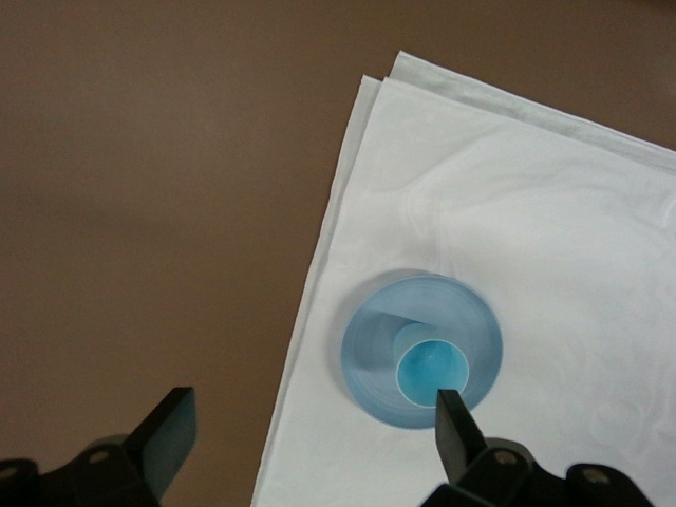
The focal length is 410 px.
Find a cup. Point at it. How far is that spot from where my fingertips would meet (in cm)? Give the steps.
Where the fingertips would meet: pixel (315, 412), depth ~ 16.4 cm
Cup: pixel (431, 373), depth ~ 47.0 cm
Forward = object depth - fingertip depth = 47.0 - 16.4 = 30.6 cm
Right of the fingertips ~ 11.4 cm
Down from the fingertips ~ 7.0 cm
Total distance = sqrt(forward**2 + right**2 + down**2) = sqrt(30.6**2 + 11.4**2 + 7.0**2) = 33.4 cm
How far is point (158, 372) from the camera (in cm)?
50.2
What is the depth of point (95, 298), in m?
0.483
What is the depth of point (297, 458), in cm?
52.8
